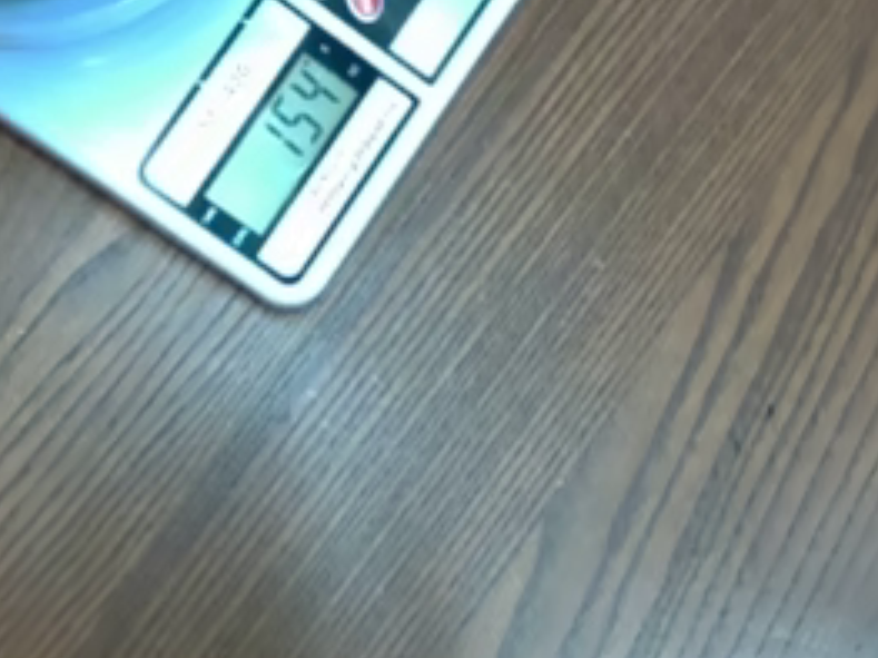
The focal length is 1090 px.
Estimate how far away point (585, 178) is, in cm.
33.9
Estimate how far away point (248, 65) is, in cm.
31.0
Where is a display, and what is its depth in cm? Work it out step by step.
Position in the image: (282, 145)
Edges: (235, 215), (331, 71)
Apparent size = √((331 − 235)² + (215 − 71)²) = 173 px
Real size ≈ 5.1 cm
Distance = focal length × real size ÷ apparent size = 1090 × 5.1 ÷ 173 = 32.1 cm
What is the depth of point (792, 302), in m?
0.34
